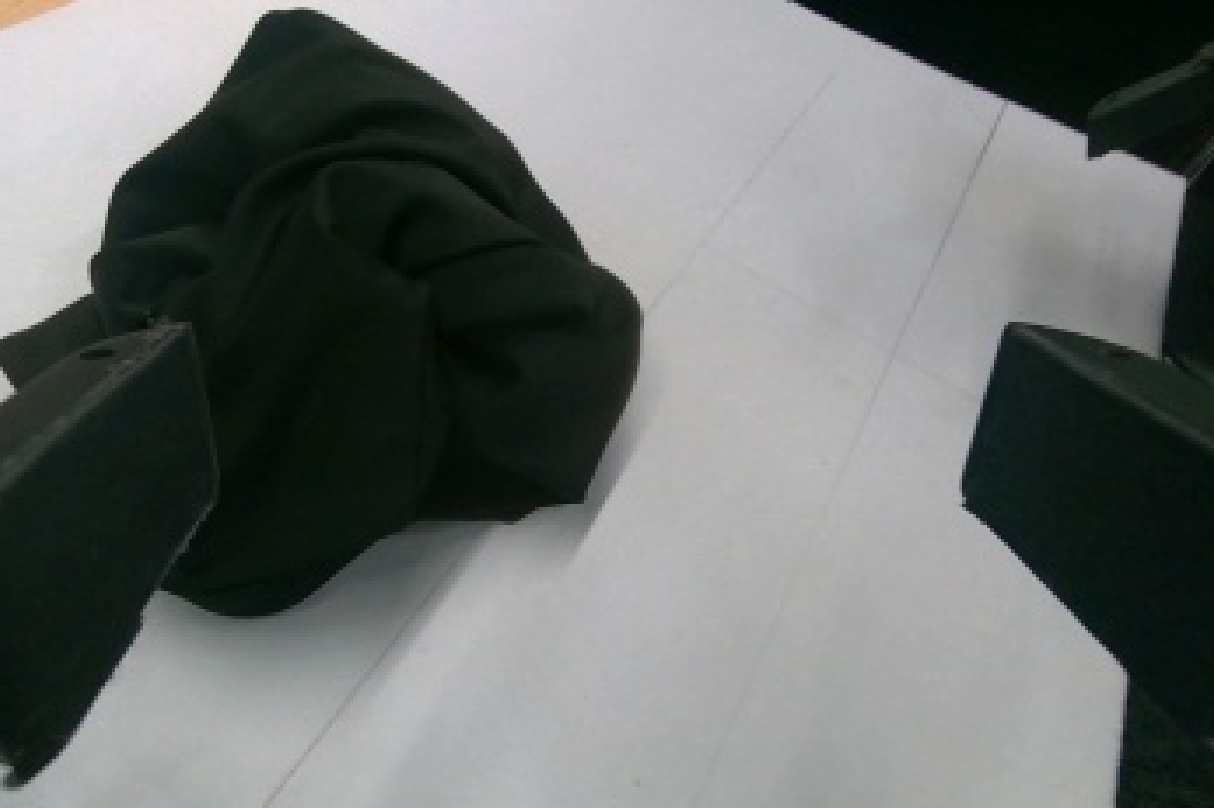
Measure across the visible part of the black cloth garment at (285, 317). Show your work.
Physical size ≈ 16.6 cm
Edge pixels: (125, 175), (512, 518)
Apparent size = √((512 - 125)² + (518 - 175)²) = 517 px
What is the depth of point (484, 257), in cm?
19.7
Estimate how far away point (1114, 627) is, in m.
0.072
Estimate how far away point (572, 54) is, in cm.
39.9
